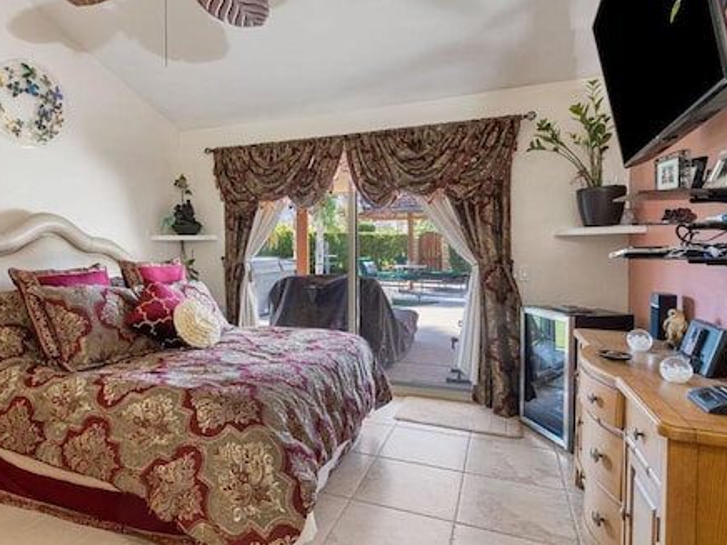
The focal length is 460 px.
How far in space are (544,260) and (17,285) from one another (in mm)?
3551

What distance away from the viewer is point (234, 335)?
3.03 meters

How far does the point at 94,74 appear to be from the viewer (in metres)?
3.47

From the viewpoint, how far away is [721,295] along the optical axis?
205 cm

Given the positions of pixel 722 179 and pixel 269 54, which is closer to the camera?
pixel 722 179

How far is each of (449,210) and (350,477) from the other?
2.20 meters

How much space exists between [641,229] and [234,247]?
318cm

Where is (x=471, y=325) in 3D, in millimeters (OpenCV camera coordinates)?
(834, 425, 3866)

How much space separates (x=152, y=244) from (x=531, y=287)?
3.36m

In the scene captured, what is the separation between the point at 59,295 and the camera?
7.56 feet

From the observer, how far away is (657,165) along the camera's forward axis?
6.94ft

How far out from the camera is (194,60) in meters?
3.46

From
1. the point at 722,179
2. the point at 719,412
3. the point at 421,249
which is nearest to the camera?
the point at 719,412

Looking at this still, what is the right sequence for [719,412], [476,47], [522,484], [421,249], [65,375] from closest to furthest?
[719,412]
[65,375]
[522,484]
[476,47]
[421,249]

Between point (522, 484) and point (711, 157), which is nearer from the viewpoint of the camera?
point (711, 157)

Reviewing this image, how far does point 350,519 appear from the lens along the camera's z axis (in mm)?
2214

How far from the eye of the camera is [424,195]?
12.5ft

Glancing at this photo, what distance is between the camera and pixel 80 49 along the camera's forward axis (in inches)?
131

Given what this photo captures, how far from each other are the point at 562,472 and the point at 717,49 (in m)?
2.23

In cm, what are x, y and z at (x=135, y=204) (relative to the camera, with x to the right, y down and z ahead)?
(-211, -63, 397)

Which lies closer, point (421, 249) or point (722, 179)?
point (722, 179)

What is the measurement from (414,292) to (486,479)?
185 cm

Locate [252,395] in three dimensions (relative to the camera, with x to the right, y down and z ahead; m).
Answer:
(-0.47, 0.51, 1.86)
